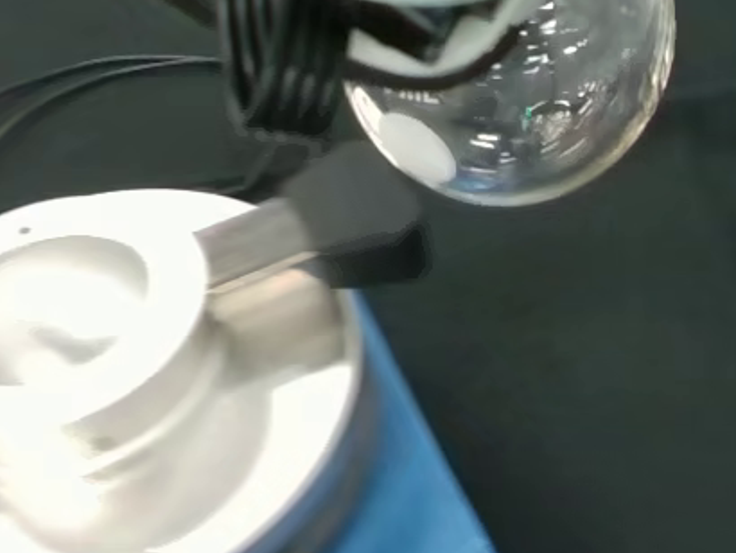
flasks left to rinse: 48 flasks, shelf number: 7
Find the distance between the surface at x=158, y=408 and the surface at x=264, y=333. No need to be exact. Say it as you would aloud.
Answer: four centimetres
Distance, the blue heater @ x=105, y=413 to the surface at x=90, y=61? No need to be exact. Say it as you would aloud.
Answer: thirty-four centimetres
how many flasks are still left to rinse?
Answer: 48 flasks
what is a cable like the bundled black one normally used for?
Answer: carrying power or data
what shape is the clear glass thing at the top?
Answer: round
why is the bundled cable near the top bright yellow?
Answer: the bundled cable is actually black, not yellow.
